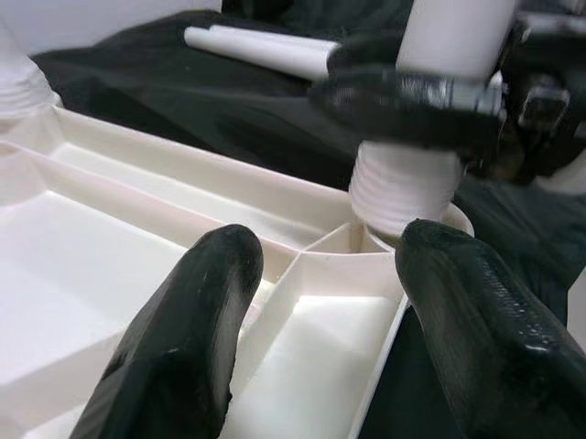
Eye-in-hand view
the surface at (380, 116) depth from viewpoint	11.5 centimetres
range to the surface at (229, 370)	7.0 centimetres
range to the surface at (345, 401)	14.9 centimetres
